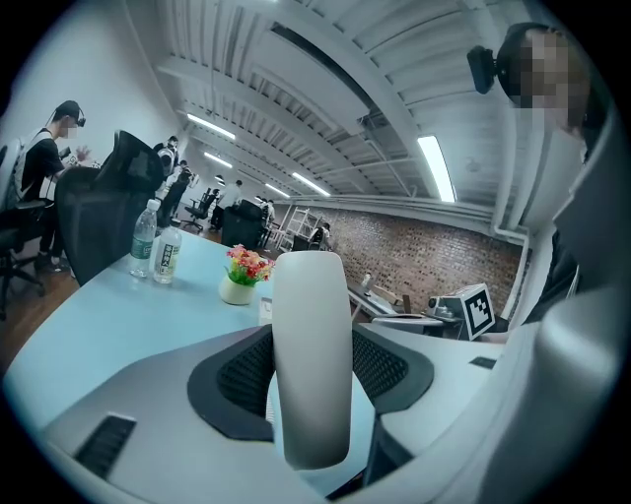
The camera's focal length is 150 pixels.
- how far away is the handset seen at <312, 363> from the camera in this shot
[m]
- Estimated at 0.077 m.
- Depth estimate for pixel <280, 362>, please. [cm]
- Pixel <280, 362> sits about 8.1 cm away.
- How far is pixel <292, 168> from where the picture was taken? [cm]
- I'd estimate 398.0 cm.
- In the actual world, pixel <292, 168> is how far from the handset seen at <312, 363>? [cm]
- About 467.3 cm, straight-line.
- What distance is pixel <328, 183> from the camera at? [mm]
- Close to 4543 mm.
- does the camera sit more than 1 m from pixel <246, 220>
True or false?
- True.
